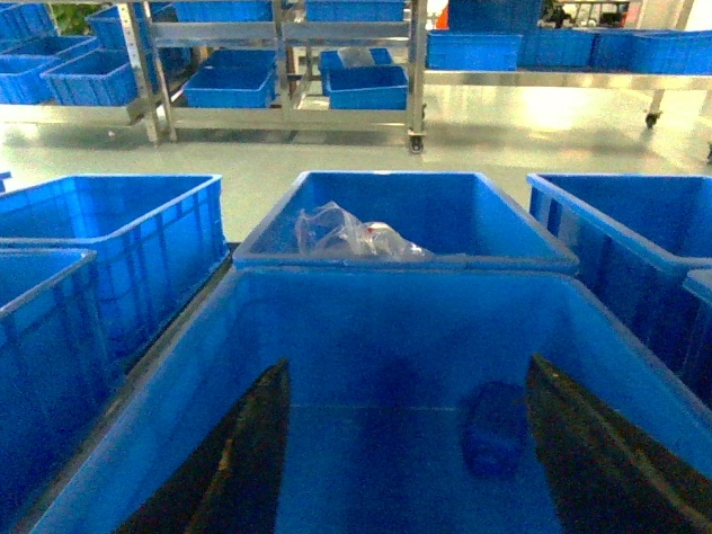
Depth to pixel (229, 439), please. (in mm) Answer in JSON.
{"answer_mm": 72}
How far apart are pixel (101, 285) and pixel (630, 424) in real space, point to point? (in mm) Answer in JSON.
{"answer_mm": 553}
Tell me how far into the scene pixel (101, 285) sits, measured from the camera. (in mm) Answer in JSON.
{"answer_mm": 518}
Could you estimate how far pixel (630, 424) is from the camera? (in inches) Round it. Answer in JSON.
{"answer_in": 3}
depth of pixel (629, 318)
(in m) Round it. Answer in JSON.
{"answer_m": 0.52}
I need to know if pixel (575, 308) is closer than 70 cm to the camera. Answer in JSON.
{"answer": true}
